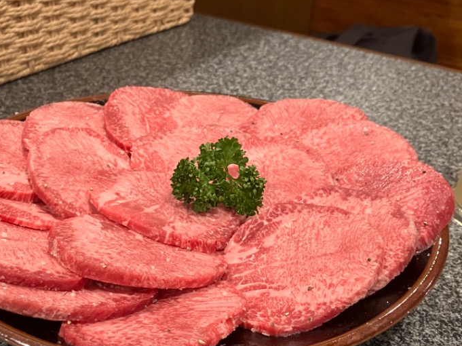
Along the camera's viewing axis, the raw beef slice located at x=56, y=300 is forty-three centimetres out.
Seen from the camera, the marbled beef slice located at x=163, y=328 lies at a depth of forty-three centimetres.
In camera coordinates, the parsley sprig has a depth of forty-eight centimetres.
The camera depth at pixel x=246, y=311 is forty-four centimetres.
The parsley sprig located at x=218, y=178 and the raw beef slice located at x=56, y=300 sit about eleven centimetres from each other.
In camera coordinates, pixel x=81, y=314 has a depth of forty-three centimetres.
